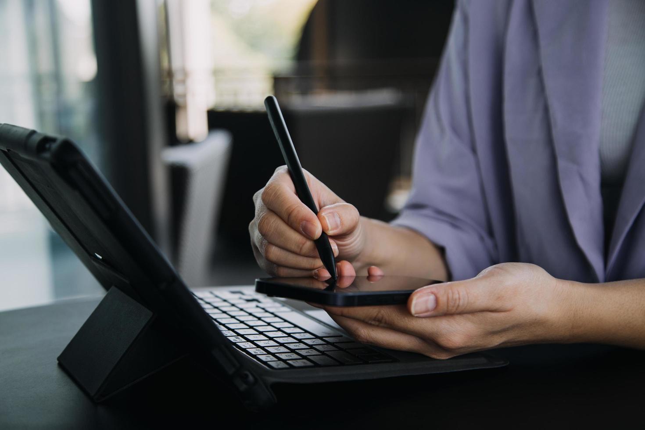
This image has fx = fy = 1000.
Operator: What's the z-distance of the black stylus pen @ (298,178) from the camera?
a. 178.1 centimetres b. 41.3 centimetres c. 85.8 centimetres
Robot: c
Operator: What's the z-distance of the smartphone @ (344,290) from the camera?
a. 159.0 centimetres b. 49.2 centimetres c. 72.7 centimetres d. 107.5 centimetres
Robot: c
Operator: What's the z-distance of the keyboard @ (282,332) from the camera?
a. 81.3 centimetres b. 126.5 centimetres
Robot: a
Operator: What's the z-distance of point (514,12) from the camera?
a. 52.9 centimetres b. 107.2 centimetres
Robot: b
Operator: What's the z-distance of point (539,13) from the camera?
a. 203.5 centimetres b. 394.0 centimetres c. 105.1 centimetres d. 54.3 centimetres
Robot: c
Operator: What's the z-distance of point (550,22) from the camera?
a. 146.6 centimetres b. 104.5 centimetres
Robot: b
